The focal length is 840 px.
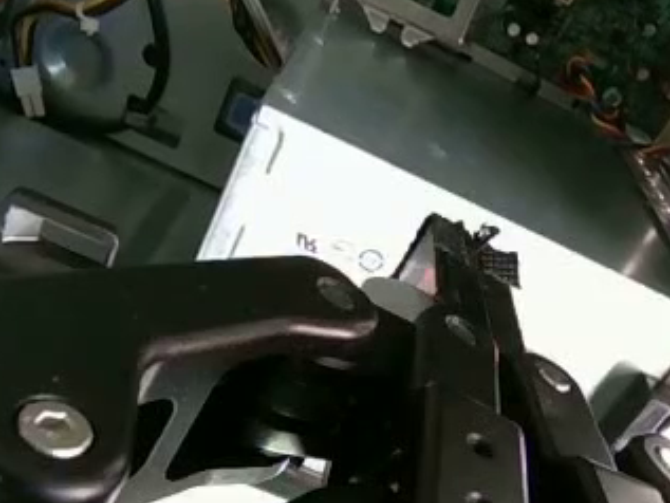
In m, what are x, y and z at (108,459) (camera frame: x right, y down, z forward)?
(-0.020, 0.018, 0.073)

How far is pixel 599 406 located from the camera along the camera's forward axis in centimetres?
22.7

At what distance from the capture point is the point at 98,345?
3.38 inches

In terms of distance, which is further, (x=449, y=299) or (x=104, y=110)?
(x=104, y=110)

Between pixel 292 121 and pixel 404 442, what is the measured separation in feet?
0.393

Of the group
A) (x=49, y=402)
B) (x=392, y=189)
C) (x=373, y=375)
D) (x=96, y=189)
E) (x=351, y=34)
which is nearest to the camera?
(x=49, y=402)

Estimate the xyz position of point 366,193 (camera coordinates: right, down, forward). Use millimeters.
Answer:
(8, -14, 208)

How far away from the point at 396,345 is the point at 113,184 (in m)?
0.249

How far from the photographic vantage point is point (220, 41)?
0.347m

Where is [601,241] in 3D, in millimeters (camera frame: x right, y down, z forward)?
(72, -3, 224)

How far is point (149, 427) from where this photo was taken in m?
0.095

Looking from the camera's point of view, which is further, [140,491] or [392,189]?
[392,189]

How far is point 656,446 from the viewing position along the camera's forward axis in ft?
0.382

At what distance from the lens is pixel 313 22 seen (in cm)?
28.4

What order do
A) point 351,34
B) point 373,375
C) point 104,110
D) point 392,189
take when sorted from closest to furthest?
1. point 373,375
2. point 392,189
3. point 351,34
4. point 104,110

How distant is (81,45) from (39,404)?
303 mm

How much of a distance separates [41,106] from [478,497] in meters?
0.314

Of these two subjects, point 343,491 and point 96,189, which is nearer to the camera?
point 343,491

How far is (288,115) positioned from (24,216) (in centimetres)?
7.7

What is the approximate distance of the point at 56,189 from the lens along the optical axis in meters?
0.324

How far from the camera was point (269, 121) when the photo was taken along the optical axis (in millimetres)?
202

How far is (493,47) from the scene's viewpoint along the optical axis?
0.321 m

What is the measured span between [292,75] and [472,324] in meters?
0.122
